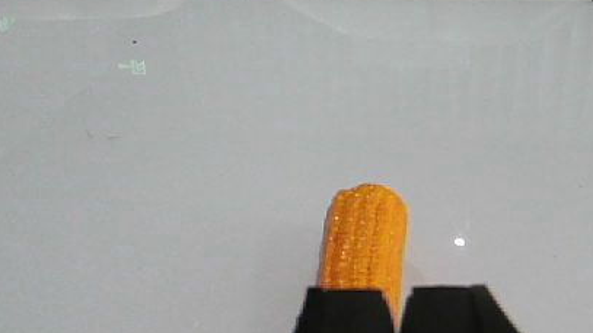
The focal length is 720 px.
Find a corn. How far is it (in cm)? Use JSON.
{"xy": [366, 221], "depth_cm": 37.5}
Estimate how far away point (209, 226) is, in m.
0.446
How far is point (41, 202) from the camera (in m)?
0.470
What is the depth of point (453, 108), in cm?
59.8
